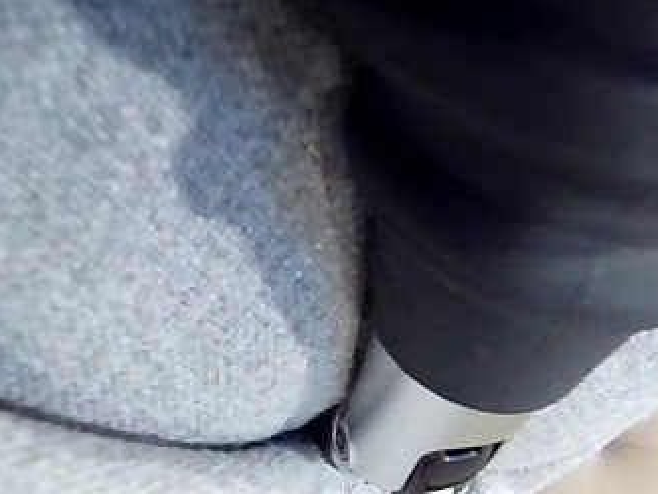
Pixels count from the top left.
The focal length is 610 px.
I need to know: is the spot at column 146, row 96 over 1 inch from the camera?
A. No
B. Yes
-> B
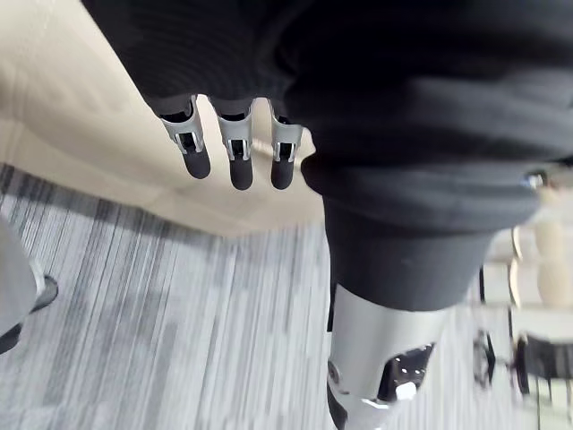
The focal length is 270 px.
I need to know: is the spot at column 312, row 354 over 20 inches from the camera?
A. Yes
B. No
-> A
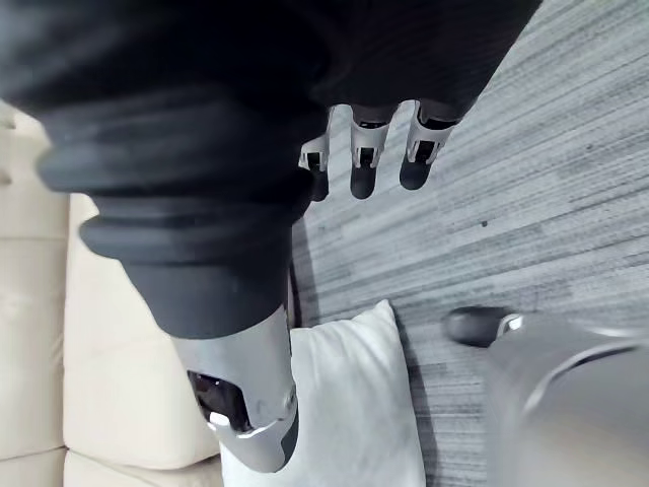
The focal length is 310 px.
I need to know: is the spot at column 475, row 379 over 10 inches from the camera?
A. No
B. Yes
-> B
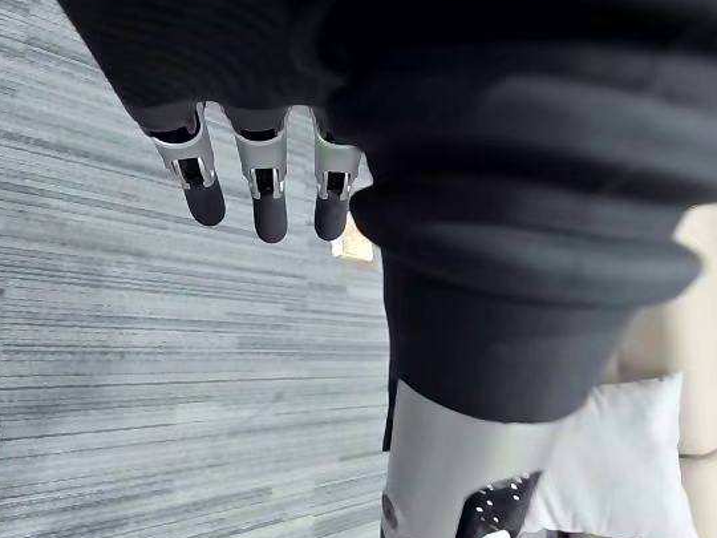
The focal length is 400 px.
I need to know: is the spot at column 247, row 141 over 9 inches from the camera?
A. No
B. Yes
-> A
